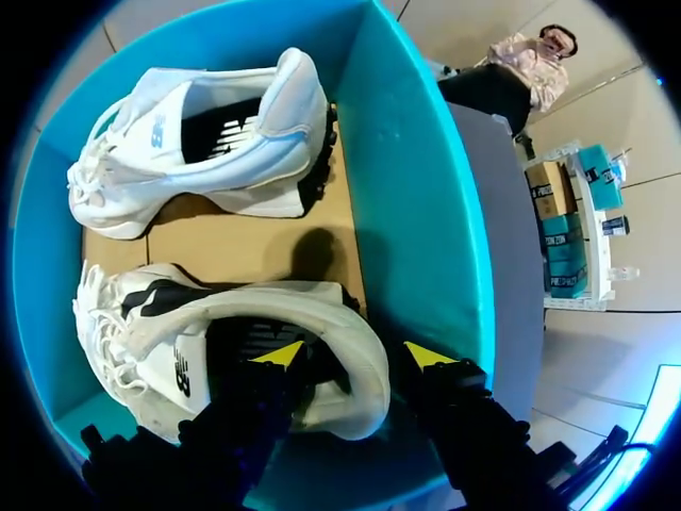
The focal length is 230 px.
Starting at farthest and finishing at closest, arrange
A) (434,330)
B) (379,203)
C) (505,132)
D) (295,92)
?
(505,132) > (379,203) > (434,330) > (295,92)

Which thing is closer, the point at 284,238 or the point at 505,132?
the point at 284,238

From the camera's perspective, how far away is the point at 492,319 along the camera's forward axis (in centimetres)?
7.0

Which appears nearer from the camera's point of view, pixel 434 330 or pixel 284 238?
pixel 434 330

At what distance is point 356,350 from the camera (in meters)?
0.083

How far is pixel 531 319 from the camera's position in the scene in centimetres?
26.8

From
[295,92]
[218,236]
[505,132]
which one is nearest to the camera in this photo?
[295,92]

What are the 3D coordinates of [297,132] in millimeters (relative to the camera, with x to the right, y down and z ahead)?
(-29, -63, 94)

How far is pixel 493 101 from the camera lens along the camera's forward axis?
2.004 feet

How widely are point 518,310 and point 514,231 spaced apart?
0.115 m

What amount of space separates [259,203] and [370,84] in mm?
119

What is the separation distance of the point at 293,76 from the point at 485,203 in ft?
0.883

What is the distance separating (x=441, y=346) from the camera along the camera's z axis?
0.308 ft

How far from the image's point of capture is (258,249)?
0.581ft

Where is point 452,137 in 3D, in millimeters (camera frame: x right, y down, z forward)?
(37, -47, 70)

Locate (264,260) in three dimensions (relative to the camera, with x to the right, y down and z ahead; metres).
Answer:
(-0.077, -0.001, 0.178)

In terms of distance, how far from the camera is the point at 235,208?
0.159m

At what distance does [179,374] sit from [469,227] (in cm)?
14.0

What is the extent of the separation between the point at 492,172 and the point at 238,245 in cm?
32.9

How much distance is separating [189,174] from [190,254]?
0.104 m

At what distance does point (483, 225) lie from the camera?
0.233 ft

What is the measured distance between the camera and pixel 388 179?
12.3cm

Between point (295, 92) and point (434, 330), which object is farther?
point (434, 330)
